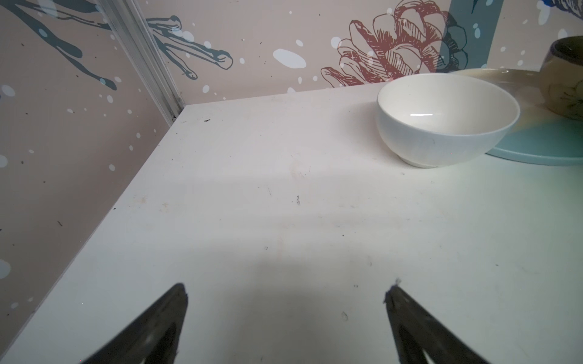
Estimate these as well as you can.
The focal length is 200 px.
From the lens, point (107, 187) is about 12.8 inches away.
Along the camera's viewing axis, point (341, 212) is 8.2 inches out.
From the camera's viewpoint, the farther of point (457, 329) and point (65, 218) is point (65, 218).
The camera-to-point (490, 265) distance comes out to 6.3 inches.
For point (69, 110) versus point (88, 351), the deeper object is point (69, 110).
